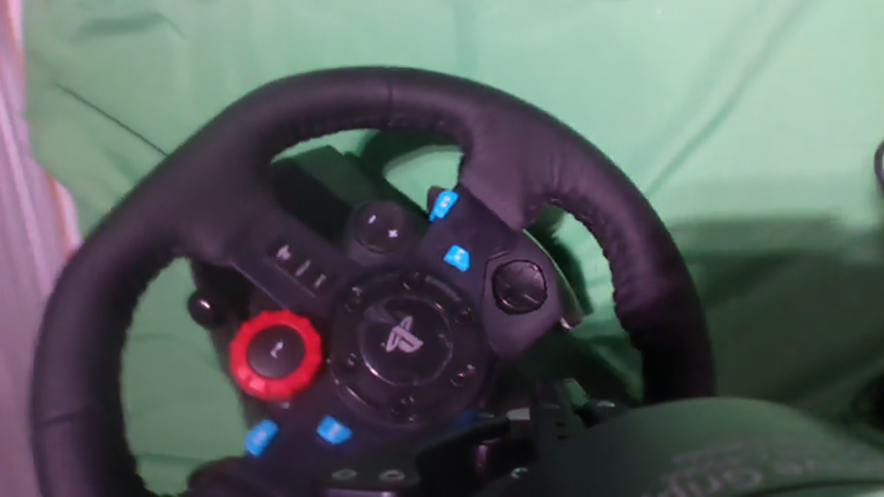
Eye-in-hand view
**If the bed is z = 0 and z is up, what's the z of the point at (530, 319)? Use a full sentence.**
Relative to the bed, the height of the point at (530, 319) is 12.4 centimeters.

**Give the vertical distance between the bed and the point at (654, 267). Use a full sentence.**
Measured up from the bed, the point at (654, 267) is at 9.4 centimeters.

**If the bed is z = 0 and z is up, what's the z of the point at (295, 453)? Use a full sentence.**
Relative to the bed, the height of the point at (295, 453) is 20.8 centimeters.

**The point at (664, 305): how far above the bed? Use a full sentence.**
Relative to the bed, the height of the point at (664, 305) is 10.3 centimeters.

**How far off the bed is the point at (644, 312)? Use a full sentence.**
Measured up from the bed, the point at (644, 312) is at 10.5 centimeters.

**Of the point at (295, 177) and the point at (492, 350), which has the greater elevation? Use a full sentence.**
The one that's higher is the point at (492, 350).

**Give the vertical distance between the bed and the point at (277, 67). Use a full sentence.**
The point at (277, 67) is 0.0 centimeters above the bed.

